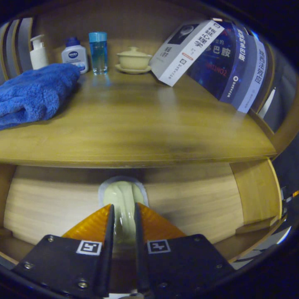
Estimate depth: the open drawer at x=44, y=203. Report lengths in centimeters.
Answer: The depth is 16.4 centimeters.
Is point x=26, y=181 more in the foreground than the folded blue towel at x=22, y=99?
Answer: No
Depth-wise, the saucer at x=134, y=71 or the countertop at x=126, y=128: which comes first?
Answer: The countertop is nearer.
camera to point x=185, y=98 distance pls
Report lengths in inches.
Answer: The camera is 8.3 inches from point x=185, y=98.
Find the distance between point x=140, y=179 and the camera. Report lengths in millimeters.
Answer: I'd estimate 224 millimeters.
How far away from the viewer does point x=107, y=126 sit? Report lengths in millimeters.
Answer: Roughly 138 millimeters from the viewpoint.
